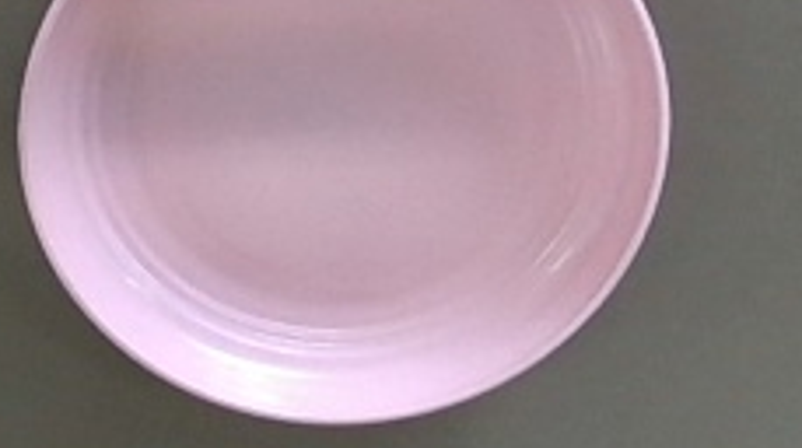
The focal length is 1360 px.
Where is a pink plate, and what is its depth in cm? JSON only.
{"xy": [344, 89], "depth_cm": 43.3}
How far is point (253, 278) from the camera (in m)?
0.453
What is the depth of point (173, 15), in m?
0.423
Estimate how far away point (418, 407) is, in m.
0.446
